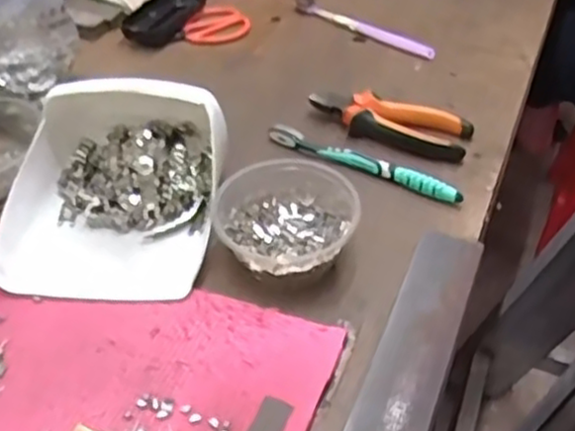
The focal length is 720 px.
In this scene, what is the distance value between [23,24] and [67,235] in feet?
0.770

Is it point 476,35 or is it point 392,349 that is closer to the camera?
point 392,349

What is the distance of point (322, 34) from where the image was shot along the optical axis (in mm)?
815

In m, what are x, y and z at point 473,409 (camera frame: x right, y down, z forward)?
(0.301, 0.315, 1.146)

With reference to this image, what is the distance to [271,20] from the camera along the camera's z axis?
818 mm

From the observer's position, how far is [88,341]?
49.6cm

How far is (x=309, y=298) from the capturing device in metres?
0.532

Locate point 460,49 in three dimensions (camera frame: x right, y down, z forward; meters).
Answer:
(0.188, -0.180, 0.767)

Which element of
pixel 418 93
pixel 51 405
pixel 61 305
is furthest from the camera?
pixel 418 93

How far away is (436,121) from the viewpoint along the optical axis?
2.137ft

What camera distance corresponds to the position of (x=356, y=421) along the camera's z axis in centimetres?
45.4

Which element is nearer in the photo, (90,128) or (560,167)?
(90,128)

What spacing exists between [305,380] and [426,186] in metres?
0.213

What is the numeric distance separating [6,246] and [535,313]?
77.7 centimetres

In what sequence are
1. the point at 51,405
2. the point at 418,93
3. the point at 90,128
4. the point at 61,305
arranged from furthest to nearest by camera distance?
the point at 418,93, the point at 90,128, the point at 61,305, the point at 51,405

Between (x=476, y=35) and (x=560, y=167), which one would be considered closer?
(x=476, y=35)

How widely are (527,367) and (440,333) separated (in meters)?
0.733

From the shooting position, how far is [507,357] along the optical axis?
1.137 meters

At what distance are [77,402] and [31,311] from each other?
0.088 m

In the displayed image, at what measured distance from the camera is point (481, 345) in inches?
44.19

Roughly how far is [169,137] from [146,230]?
0.290ft

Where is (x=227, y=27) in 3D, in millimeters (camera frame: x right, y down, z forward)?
(-67, -211, 805)

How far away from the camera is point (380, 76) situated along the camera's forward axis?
0.740m
